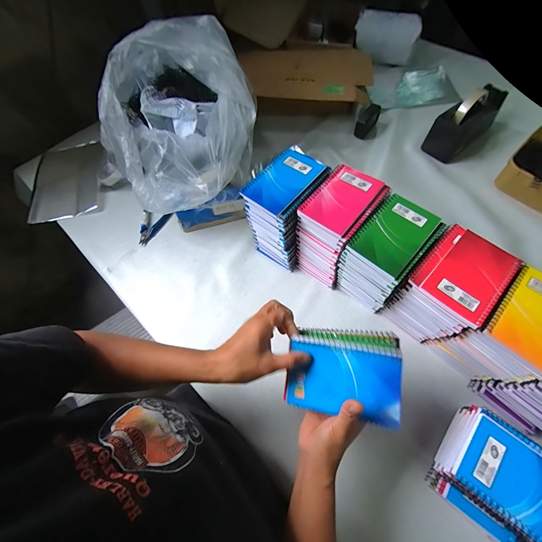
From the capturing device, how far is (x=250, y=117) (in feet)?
1.689

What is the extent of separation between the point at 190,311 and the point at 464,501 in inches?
19.68

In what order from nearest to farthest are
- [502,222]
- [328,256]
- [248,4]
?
1. [328,256]
2. [502,222]
3. [248,4]

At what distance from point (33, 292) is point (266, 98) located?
3.678ft

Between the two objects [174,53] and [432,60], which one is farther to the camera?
[432,60]

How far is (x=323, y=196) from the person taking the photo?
43.1 centimetres

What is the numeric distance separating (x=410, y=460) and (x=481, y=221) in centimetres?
50.9

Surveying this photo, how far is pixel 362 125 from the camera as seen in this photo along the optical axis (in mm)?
690

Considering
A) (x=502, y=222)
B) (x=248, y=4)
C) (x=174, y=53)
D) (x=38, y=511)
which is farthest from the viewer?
(x=248, y=4)

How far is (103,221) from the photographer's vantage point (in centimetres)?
64.3

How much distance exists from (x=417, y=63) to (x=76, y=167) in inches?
42.01

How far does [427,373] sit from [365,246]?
0.274m

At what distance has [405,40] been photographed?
77.5cm

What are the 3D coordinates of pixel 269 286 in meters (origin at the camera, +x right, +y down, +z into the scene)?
(-0.003, 0.033, 0.547)

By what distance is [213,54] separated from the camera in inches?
18.37

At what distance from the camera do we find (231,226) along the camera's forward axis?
626 mm

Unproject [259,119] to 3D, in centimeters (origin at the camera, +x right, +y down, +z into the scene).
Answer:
(-3.1, -40.5, 71.3)

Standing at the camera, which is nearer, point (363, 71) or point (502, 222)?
point (502, 222)

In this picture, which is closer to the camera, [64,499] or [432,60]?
[64,499]

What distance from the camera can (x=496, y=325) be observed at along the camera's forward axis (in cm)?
33.8

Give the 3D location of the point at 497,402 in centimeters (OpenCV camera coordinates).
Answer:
(35.4, 20.6, 41.6)

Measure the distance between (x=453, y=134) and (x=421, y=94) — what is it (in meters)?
0.328

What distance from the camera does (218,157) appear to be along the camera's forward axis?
0.489 metres
